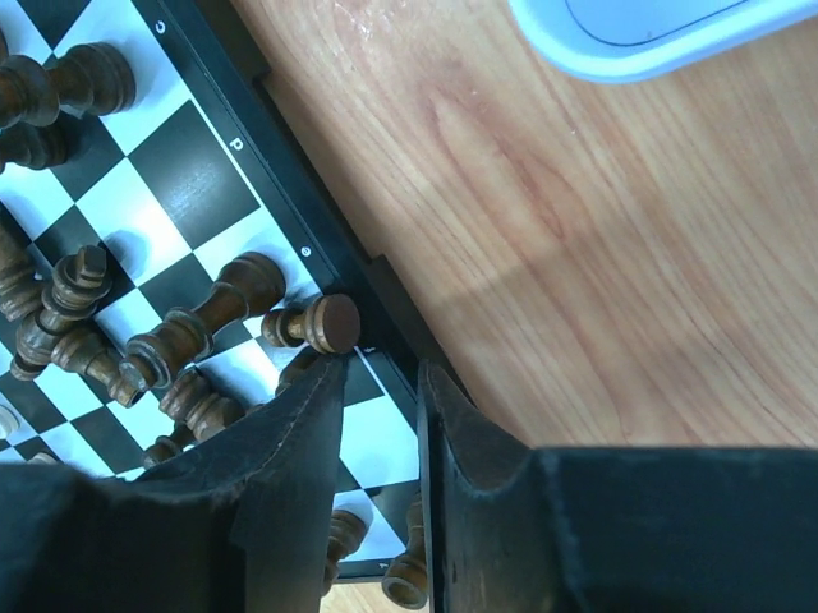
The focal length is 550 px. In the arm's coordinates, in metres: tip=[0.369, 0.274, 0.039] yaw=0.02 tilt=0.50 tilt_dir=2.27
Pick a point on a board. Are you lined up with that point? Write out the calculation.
Board: at (184, 188)
Going straight down, the gripper lands at: (385, 359)
Gap right in the image: about -0.058 m
Gap up in the image: about 0.043 m
Image right, in the arm's axes = (cos(yaw), sin(yaw)) = (cos(0.02), sin(0.02)) = (1.000, 0.020)
Image up, in the arm's axes = (-sin(yaw), cos(yaw)) = (-0.020, 1.000)
Move = gap right * image right + gap up * image up = -0.058 * (1.000, 0.020) + 0.043 * (-0.020, 1.000) = (-0.059, 0.042) m
Goal = tip + move = (0.369, 0.274) + (-0.059, 0.042) = (0.310, 0.316) m
Distance to move = sqrt((-0.059)^2 + 0.042^2) = 0.072 m
Lined up (within 0.02 m)? 0.072 >= 0.02, so no
